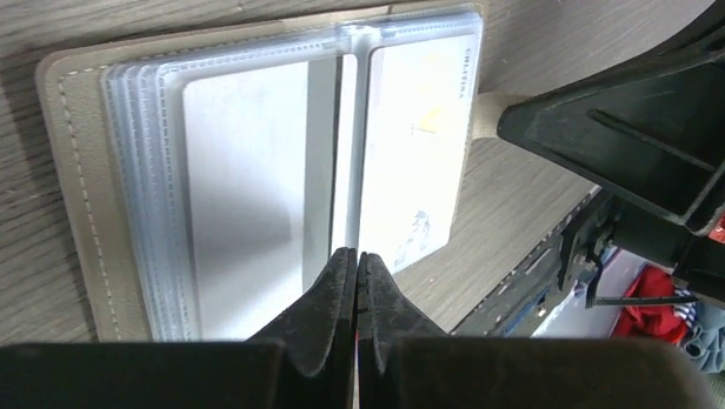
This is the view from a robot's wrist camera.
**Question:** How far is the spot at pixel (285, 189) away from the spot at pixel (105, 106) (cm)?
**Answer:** about 5.3 centimetres

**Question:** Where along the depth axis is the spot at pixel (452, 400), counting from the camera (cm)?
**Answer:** about 3.1 centimetres

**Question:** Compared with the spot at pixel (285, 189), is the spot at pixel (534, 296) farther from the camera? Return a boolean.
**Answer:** true

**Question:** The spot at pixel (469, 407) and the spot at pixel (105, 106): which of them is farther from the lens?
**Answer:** the spot at pixel (105, 106)

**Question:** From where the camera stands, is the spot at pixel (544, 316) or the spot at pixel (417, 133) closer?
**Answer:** the spot at pixel (417, 133)

